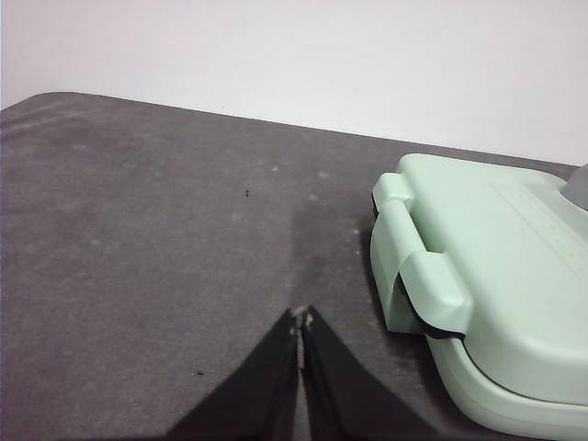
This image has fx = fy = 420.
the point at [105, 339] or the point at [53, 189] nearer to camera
point at [105, 339]
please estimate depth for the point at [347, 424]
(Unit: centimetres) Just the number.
6.8
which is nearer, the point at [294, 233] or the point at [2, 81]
point at [294, 233]
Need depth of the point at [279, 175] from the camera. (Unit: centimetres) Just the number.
52.6
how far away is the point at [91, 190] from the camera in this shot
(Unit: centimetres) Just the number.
42.0
